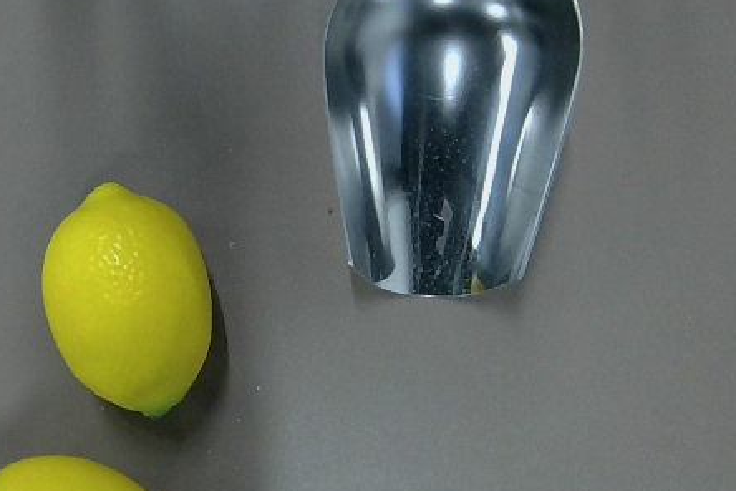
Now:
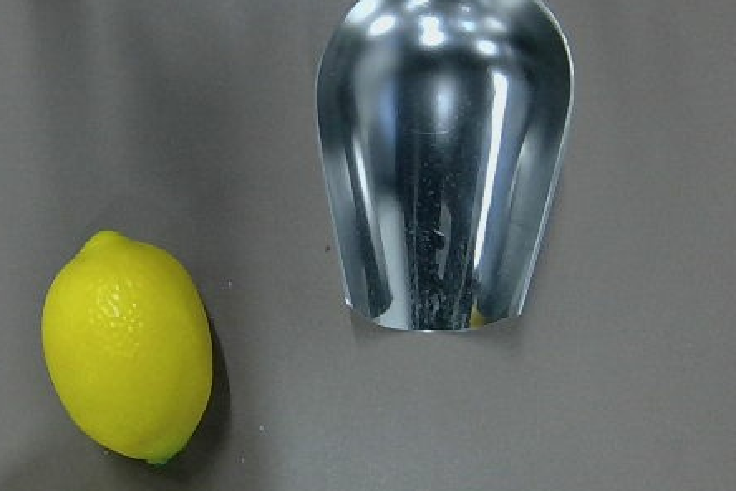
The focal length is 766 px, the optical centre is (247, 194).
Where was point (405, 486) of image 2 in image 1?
[400, 450]
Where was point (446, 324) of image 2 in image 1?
[447, 289]
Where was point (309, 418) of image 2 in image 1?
[306, 380]
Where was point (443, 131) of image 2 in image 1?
[450, 97]
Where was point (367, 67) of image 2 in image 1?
[375, 28]
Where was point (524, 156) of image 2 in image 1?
[531, 121]
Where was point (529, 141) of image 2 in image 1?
[537, 106]
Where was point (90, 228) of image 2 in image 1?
[94, 181]
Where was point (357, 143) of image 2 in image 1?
[363, 106]
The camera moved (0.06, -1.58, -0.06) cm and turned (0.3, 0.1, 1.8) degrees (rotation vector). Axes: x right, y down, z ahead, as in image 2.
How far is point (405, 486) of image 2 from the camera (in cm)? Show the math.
Same point in image 1: (400, 450)
Lens distortion: small
Corrected for the turn = (400, 450) rotated by (-0.3, -0.1, -1.8) degrees = (407, 449)
Parallax in y = 449 - 486 = -37 px
Pixels from centre = 449 - 194 = 255 px
Depth = (focal length * move down - pixels from centre * move ahead) / parallax = (766 * (-1.58) - 255 * (-0.06)) / (-37) = (-1210.28 - (-15.3)) / (-37) = -1194.98 / (-37) = 32.3 cm
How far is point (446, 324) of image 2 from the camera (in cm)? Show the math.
Same point in image 1: (447, 289)
Lens distortion: small
Corrected for the turn = (447, 289) rotated by (-0.3, -0.1, -1.8) degrees = (449, 287)
Parallax in y = 287 - 324 = -37 px
Pixels from centre = 287 - 194 = 93 px
Depth = (focal length * move down - pixels from centre * move ahead) / parallax = (766 * (-1.58) - 93 * (-0.06)) / (-37) = (-1210.28 - (-5.58)) / (-37) = -1204.7 / (-37) = 32.6 cm
